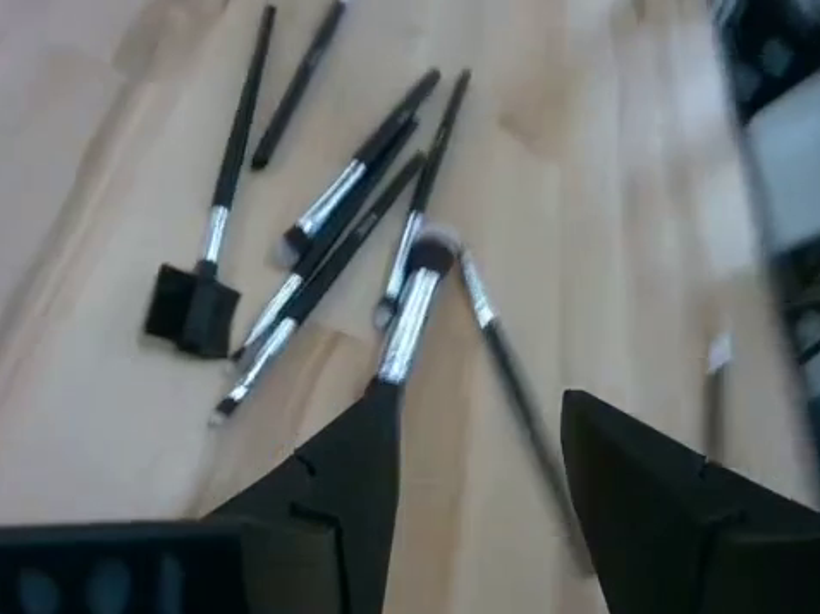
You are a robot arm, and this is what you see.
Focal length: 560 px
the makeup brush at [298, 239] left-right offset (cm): 5.9 to the left
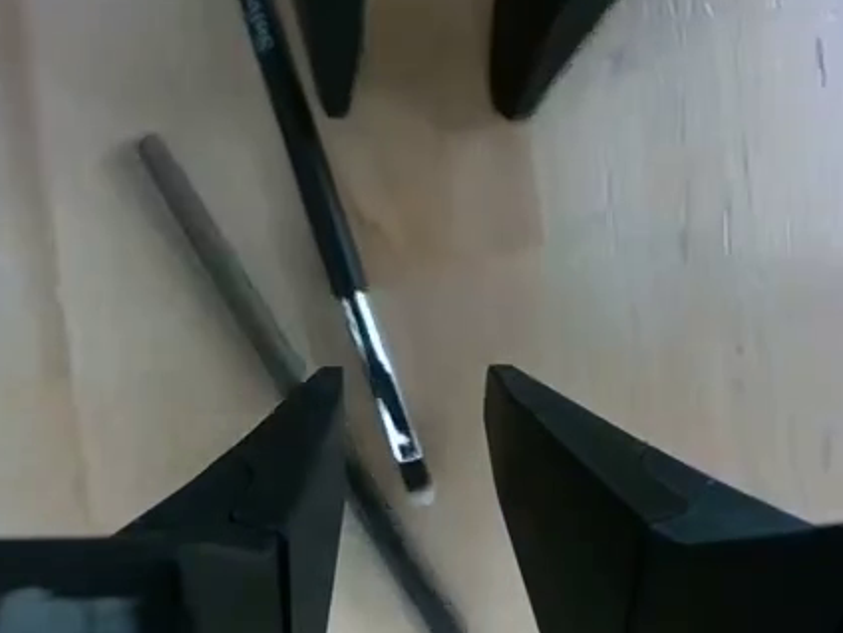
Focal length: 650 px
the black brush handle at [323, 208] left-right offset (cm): 1.8 to the left
